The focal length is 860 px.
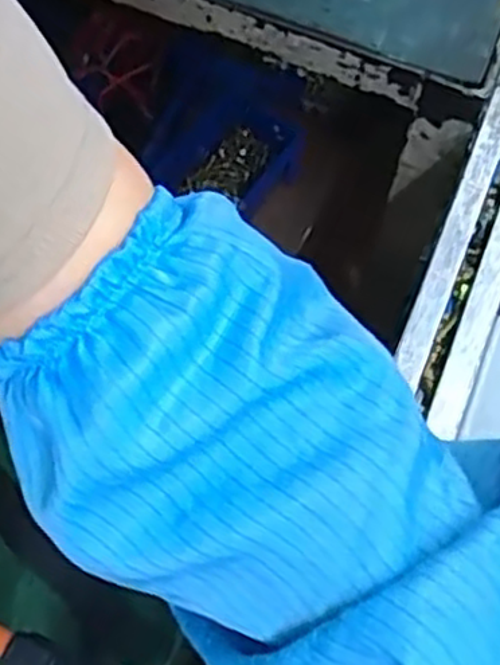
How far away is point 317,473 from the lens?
0.256 meters

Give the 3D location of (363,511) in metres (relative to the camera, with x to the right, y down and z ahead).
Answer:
(0.032, 0.049, 0.255)

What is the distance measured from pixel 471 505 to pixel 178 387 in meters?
0.097

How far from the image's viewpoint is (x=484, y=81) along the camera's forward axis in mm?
464

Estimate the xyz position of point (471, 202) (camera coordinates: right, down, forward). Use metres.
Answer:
(0.120, -0.072, 0.466)

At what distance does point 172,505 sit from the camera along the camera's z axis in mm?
261

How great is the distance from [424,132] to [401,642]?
13.61 inches

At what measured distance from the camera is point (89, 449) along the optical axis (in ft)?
0.783

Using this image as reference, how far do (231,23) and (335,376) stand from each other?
302mm

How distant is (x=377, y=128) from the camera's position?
84.2 cm

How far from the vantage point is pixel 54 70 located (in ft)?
0.790

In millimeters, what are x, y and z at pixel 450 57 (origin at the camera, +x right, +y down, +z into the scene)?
(113, -154, 467)

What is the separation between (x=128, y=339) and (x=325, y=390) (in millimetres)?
65

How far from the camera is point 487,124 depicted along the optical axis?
0.484m

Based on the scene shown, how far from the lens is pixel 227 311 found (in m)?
0.255

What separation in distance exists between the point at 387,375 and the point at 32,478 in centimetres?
11.2

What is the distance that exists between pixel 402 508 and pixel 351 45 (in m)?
0.303

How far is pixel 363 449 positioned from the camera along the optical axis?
0.858 feet
